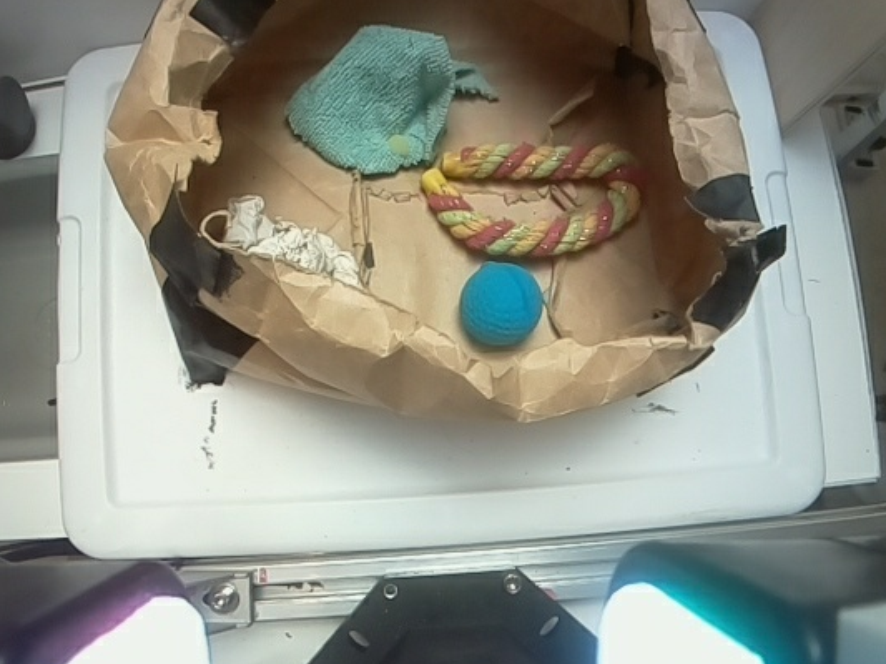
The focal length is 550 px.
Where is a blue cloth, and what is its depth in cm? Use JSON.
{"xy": [373, 102], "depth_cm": 27.7}
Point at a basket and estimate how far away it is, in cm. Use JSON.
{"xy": [376, 336], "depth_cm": 18.2}
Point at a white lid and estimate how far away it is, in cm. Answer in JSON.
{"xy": [443, 466], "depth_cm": 28.1}
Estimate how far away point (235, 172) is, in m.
0.294
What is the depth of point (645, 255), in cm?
28.1
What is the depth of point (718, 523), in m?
0.280
